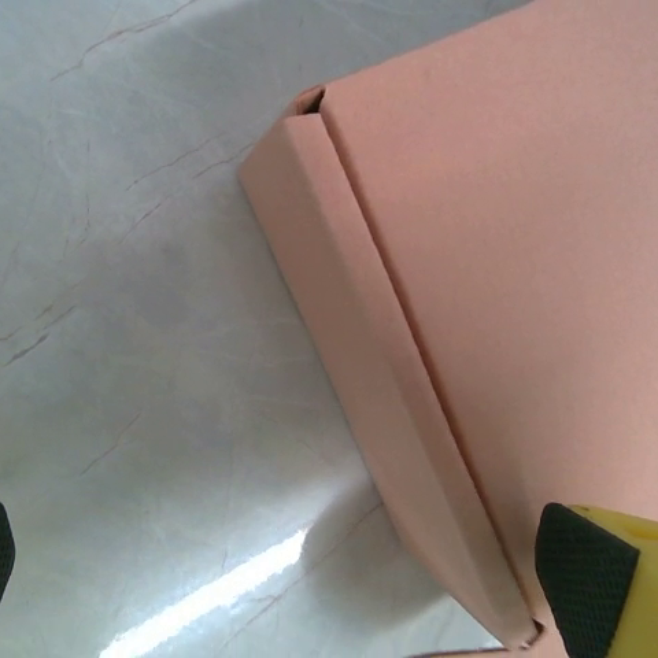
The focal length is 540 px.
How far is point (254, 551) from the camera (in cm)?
12.4
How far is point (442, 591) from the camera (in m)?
0.139
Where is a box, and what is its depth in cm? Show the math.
Location: (485, 206)
Edge pixels: (477, 26), (477, 618)
Size in the image = 618 - 26 = 592 px
True size: about 10.5 cm
Distance = focal length * true size / size in the image = 540 * 10.5 / 592 = 9.6 cm
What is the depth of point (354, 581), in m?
0.132
